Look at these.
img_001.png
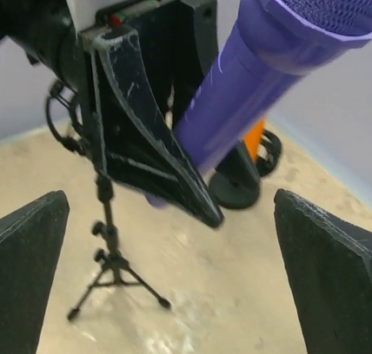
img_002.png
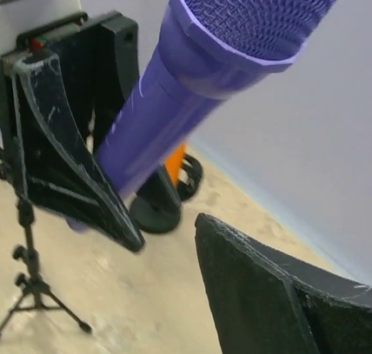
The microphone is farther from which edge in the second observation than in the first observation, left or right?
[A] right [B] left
[A] right

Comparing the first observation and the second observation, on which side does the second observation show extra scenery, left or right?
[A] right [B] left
[A] right

